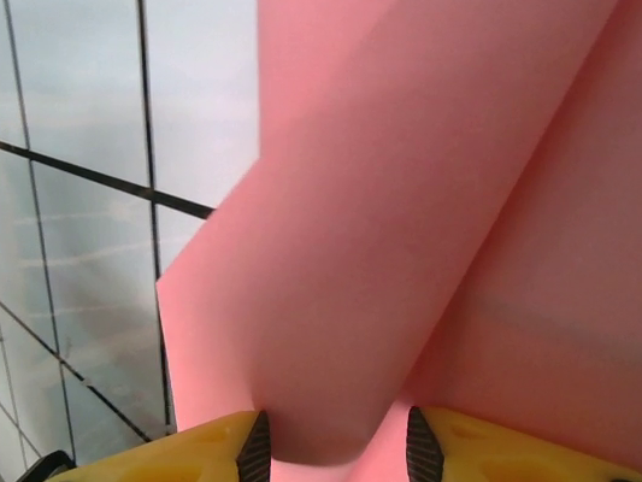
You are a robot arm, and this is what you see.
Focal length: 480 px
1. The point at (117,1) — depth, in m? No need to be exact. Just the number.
0.14
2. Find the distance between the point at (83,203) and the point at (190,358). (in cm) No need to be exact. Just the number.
8
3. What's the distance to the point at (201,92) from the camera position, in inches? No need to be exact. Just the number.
5
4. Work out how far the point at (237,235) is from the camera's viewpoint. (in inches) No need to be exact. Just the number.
5
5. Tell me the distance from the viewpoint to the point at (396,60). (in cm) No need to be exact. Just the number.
8
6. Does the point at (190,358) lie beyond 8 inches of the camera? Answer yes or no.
no
